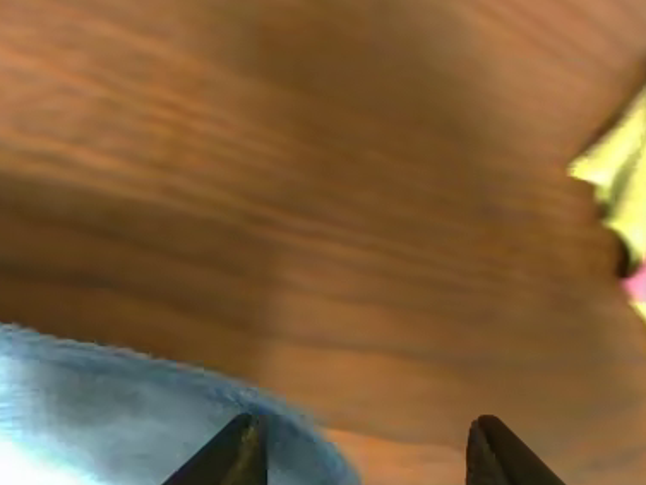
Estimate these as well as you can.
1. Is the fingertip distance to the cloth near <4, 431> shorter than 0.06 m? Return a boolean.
false
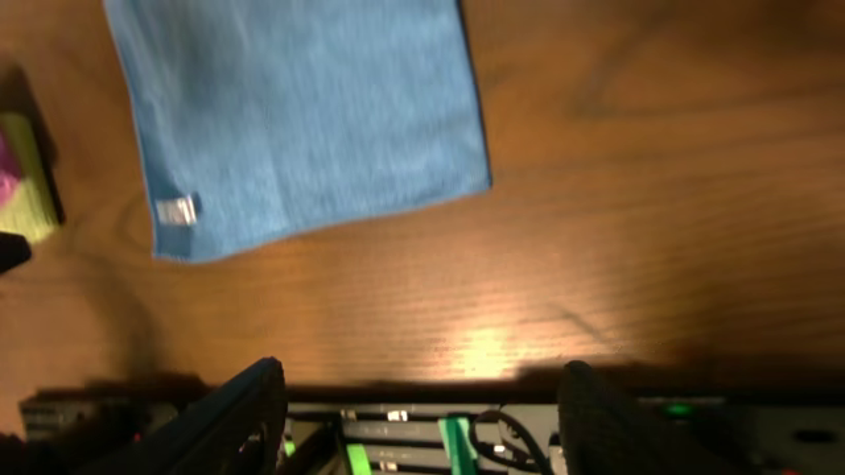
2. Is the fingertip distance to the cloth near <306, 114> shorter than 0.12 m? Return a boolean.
false
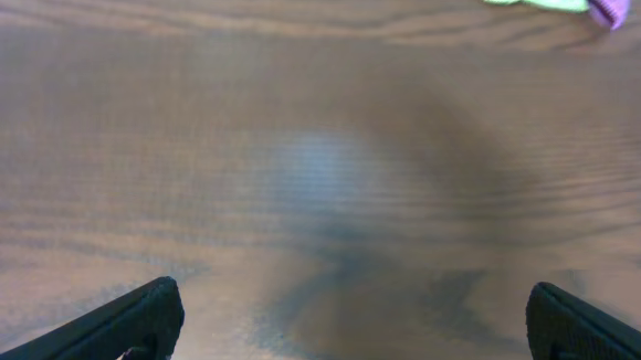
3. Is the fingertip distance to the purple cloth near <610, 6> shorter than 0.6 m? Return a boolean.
true
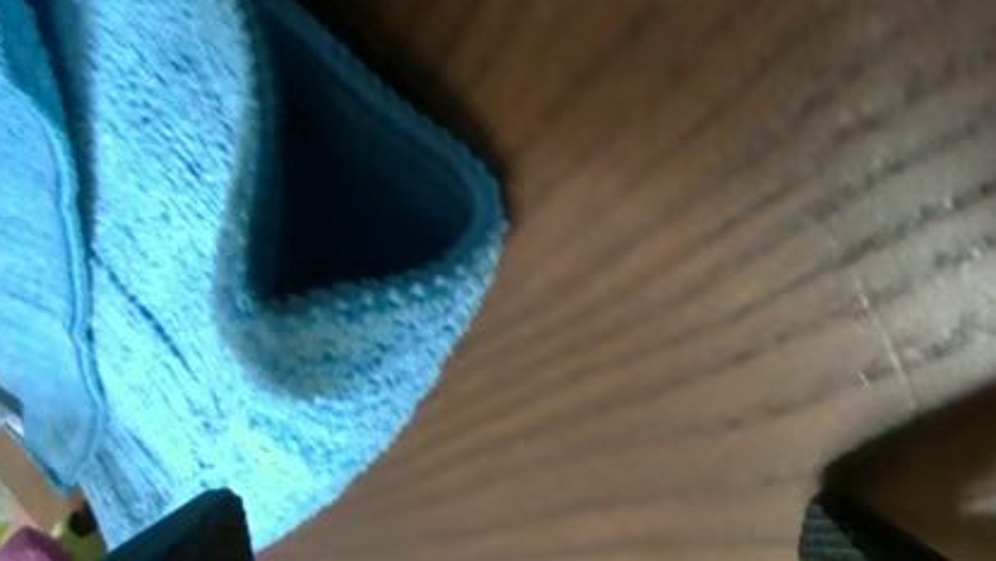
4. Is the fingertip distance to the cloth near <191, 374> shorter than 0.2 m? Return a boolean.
true
